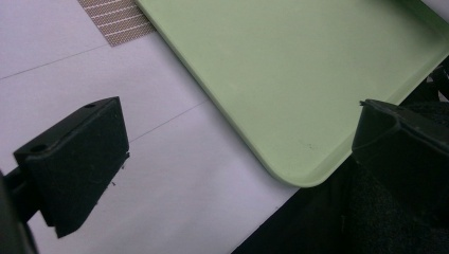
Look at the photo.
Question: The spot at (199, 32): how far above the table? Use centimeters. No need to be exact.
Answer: 0 centimeters.

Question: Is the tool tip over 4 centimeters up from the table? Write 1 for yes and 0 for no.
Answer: 1.

